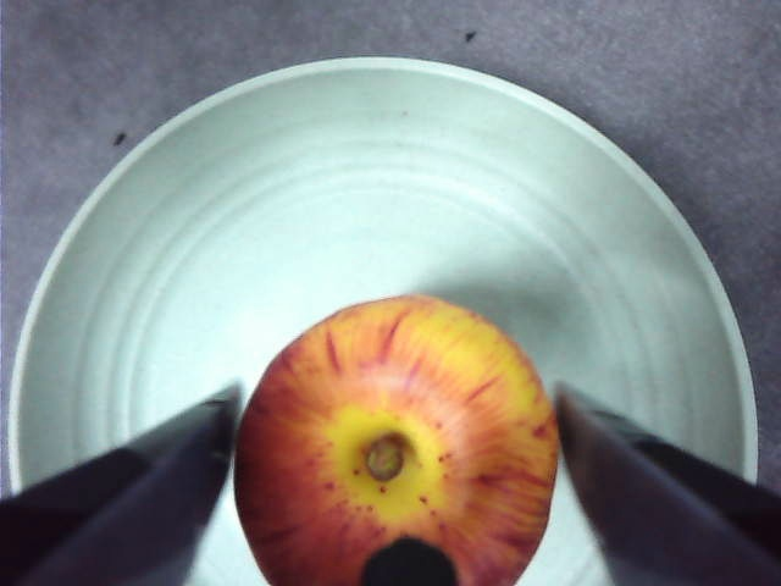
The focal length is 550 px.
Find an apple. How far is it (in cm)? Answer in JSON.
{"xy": [403, 421], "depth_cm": 9.9}
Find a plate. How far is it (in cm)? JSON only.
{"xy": [326, 186], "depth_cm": 17.4}
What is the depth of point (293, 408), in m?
0.102
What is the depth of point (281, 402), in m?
0.103
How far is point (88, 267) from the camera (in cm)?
16.5
